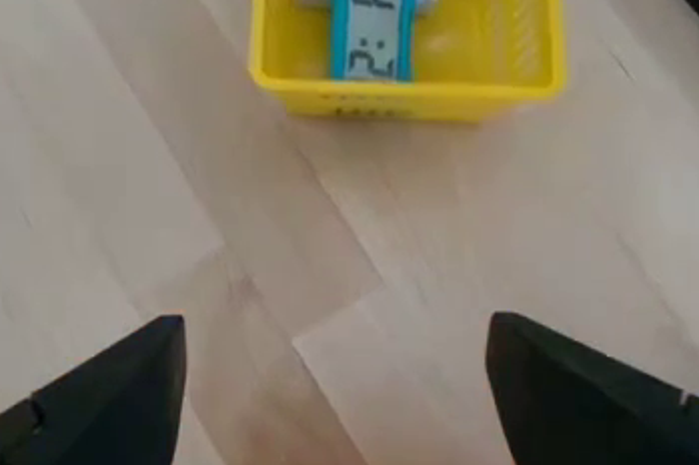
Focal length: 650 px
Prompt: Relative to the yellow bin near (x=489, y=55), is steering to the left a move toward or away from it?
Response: away from

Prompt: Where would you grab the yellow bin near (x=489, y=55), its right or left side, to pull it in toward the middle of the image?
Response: left

